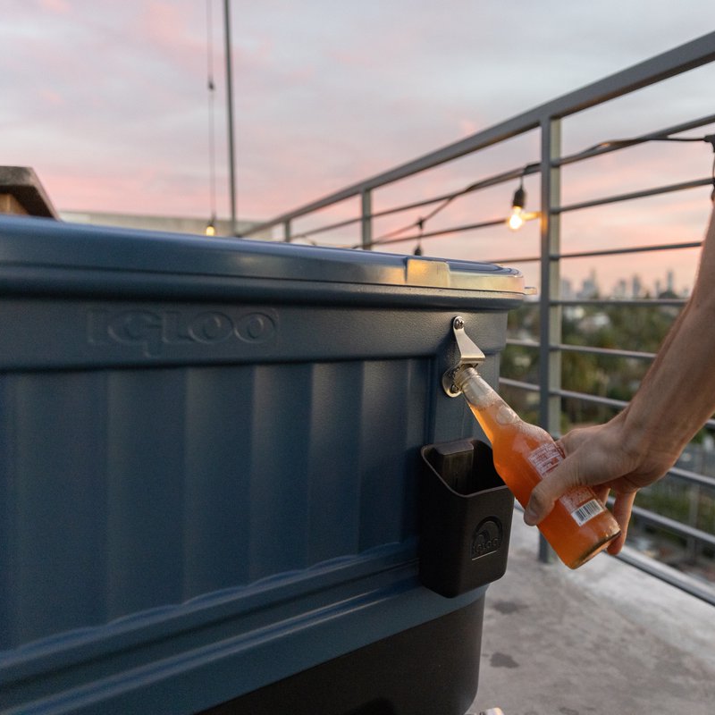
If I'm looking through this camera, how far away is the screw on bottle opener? 66.0 centimetres
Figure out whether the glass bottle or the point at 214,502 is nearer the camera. The point at 214,502
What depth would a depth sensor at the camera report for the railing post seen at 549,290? 148.6 centimetres
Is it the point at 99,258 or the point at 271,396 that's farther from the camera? The point at 271,396
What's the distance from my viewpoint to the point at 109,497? 50.9 centimetres
